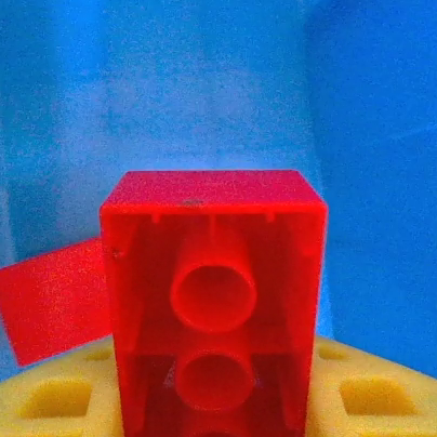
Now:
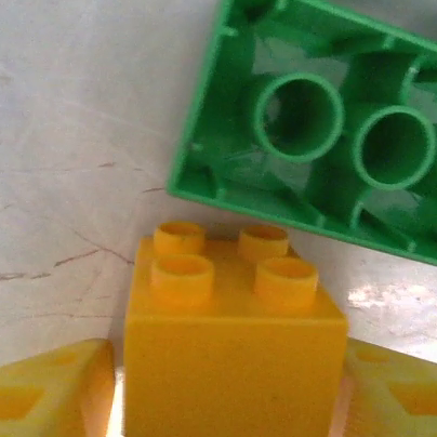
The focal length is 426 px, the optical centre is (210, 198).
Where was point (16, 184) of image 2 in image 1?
out of view
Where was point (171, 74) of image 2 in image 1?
out of view
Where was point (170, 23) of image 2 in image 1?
out of view
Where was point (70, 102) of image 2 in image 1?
out of view
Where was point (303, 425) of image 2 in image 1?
out of view
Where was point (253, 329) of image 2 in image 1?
out of view
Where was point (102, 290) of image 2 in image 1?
out of view
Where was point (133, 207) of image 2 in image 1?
out of view
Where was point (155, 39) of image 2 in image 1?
out of view
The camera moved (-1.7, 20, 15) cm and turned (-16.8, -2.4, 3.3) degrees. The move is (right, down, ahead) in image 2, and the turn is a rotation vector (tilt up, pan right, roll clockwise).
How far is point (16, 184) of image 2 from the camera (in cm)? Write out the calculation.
Same point in image 1: out of view, so can't triangulate
Estimated depth ~ 8.1 cm
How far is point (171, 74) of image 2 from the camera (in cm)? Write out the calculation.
Same point in image 1: out of view, so can't triangulate
Estimated depth ~ 7.9 cm
